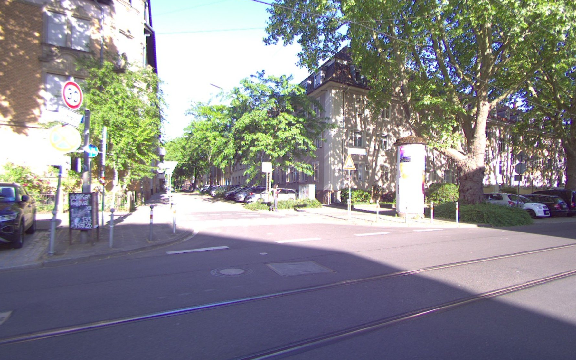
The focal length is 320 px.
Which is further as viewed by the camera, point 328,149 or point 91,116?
point 328,149

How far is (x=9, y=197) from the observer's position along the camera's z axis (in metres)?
8.06

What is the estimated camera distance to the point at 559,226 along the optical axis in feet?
44.5

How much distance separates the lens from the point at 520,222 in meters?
15.5

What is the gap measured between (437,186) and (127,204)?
27582 millimetres

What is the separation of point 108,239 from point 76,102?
3185 mm

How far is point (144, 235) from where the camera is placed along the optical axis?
893cm

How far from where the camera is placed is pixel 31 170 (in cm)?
1650

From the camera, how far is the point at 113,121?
1658 cm

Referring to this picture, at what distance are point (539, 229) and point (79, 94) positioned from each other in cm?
1591

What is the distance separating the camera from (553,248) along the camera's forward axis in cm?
856

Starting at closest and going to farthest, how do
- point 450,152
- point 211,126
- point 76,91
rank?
point 76,91 < point 450,152 < point 211,126

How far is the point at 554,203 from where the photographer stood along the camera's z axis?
20.6 m

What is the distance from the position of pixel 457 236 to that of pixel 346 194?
15157 mm

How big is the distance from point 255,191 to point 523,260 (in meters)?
20.9

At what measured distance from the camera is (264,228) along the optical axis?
11.1 metres

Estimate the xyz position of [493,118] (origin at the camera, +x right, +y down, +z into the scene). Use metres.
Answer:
(25.88, -7.44, 40.30)

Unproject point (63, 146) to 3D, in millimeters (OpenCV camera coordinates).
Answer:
(-5014, -712, 7069)

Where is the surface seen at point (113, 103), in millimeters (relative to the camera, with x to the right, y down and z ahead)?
(-8929, -3744, 16268)

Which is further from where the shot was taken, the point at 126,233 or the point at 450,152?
the point at 450,152

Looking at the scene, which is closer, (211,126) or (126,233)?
(126,233)

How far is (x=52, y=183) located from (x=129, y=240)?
42.4 ft

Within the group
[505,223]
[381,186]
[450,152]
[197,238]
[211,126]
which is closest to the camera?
[197,238]
